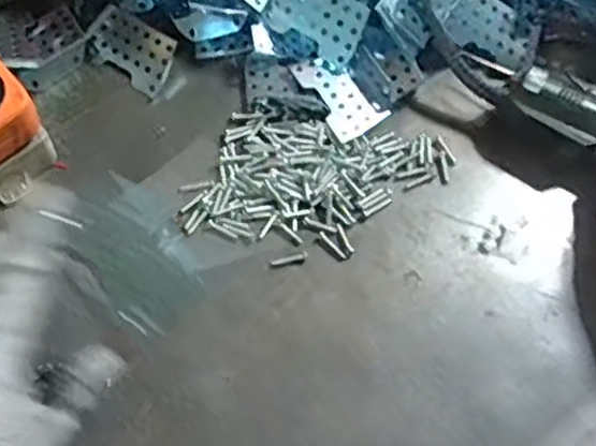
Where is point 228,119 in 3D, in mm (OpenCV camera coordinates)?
(-50, -73, 503)

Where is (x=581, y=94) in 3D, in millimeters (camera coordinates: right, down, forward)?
(190, -86, 506)

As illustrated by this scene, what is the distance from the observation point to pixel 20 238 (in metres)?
0.31

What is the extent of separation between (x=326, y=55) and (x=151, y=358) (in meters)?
0.25

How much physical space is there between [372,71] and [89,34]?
207mm

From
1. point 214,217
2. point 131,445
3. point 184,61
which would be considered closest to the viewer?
point 131,445

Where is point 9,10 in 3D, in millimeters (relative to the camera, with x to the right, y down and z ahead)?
(-215, -159, 517)

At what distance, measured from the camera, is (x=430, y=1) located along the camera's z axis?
0.53 meters

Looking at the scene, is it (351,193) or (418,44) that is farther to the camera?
(418,44)

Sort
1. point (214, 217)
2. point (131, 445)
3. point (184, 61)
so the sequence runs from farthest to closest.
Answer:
point (184, 61)
point (214, 217)
point (131, 445)

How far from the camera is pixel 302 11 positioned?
0.52 m

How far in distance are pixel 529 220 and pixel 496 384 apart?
0.378 ft

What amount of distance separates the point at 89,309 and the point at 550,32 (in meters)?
0.42

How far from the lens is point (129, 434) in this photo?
15.58 inches

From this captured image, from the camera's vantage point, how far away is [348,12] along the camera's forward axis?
1.689 ft

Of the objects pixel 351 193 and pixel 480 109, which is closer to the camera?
pixel 351 193

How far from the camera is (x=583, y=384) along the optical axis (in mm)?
440

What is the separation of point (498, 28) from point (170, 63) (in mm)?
243

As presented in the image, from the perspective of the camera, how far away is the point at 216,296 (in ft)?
1.42

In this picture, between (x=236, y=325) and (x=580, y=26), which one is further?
(x=580, y=26)

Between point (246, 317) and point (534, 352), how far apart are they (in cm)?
17.6

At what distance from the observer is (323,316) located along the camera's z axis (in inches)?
17.46

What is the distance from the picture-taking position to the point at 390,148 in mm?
501
